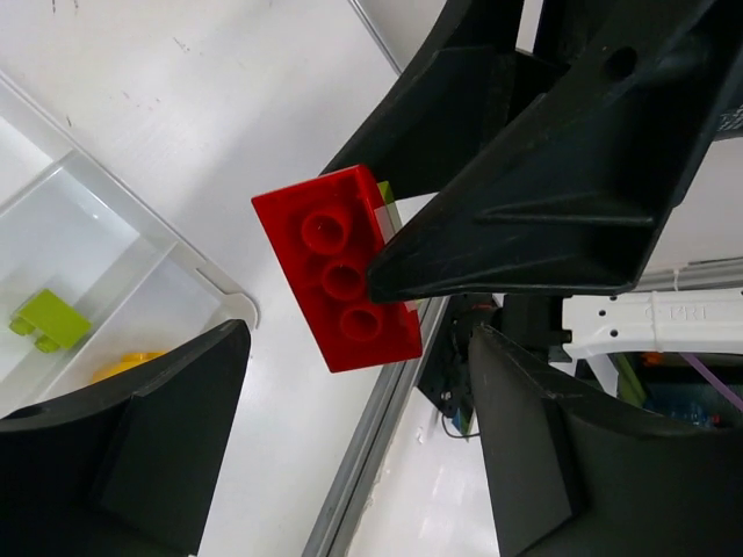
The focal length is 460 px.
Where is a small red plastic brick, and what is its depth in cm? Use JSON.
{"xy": [320, 226], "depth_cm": 12.7}
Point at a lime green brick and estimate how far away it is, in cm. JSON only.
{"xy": [44, 313], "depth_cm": 24.7}
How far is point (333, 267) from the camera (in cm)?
12.9
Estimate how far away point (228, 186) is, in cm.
37.9
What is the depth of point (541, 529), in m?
0.083
